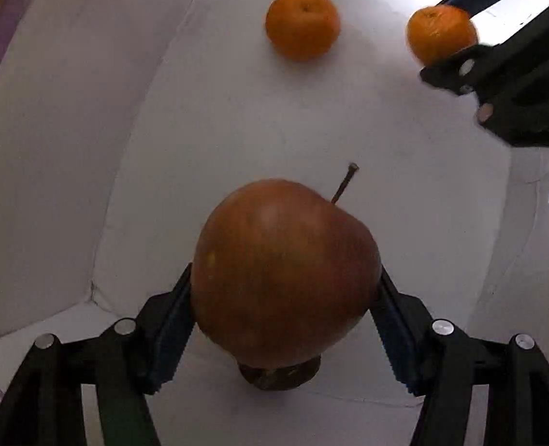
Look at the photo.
Which is closer: the spot at pixel (354, 58), the spot at pixel (195, 313)?
the spot at pixel (195, 313)
Are the camera and the spot at pixel (281, 83) less than 300 millimetres apart? Write 1 for yes and 0 for no.
1
How far off is the spot at pixel (359, 97) from whoever took this picture? Roughly is fine. Don't use digits.
one hundred thirty-seven millimetres
How far away does the spot at pixel (394, 50) sit from the point where this was shot? Roughly is fine. Don't use digits.
one hundred thirty-two millimetres
